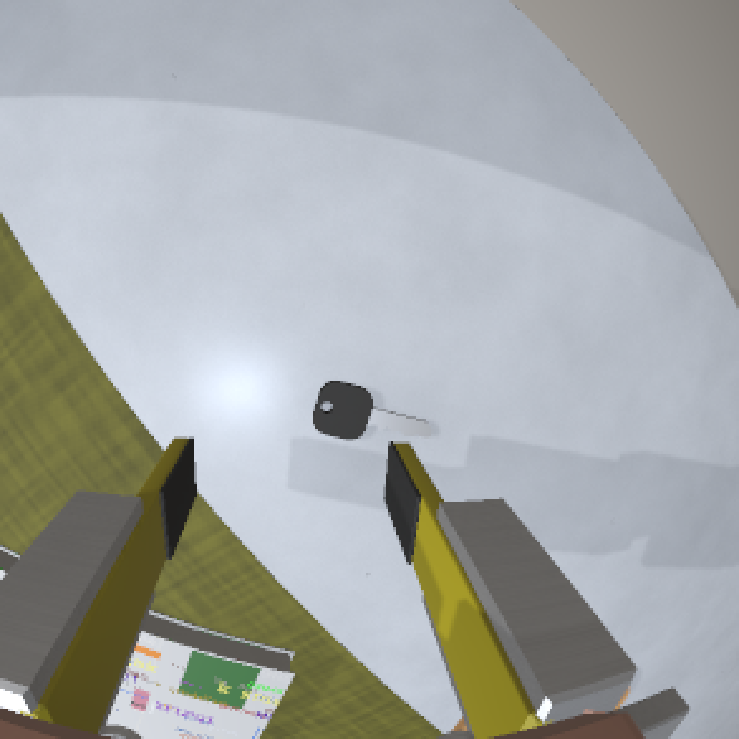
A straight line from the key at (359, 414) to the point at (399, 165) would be eighty-seven millimetres long.
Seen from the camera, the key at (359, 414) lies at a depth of one hundred sixty-three millimetres.
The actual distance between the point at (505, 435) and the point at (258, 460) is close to ninety-three millimetres.
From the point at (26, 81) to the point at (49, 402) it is one hundred twenty-six millimetres.
